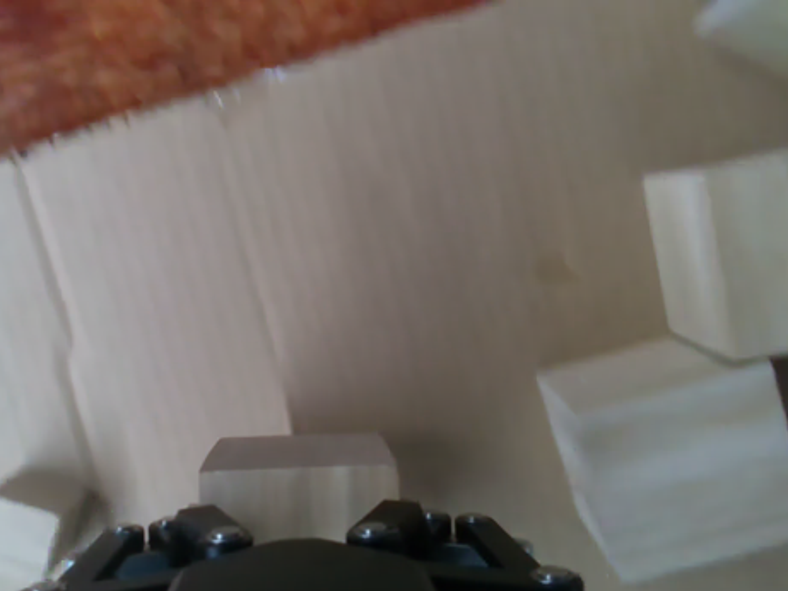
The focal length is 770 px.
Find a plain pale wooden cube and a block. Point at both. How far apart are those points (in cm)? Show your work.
Plain pale wooden cube: at (674, 443), depth ≈ 24.1 cm
Block: at (749, 214), depth ≈ 23.0 cm
Difference in the image plane ≈ 7.2 cm
Depth difference = 24.1 − 23.0 = 1.1 cm
Total distance = √(difference in the image plane² + depth difference²) = √(7.2² + 1.1²) = 7.3 cm
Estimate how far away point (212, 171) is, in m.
0.303
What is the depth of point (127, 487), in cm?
32.0
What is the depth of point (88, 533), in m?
0.324
